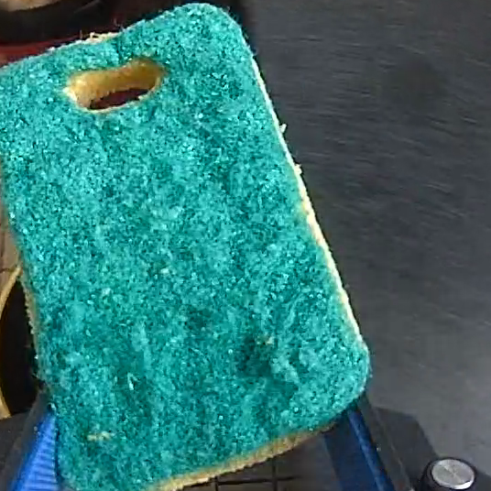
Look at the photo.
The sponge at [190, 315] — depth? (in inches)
Looks like 3.9 inches.
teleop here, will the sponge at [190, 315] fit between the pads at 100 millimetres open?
Yes.
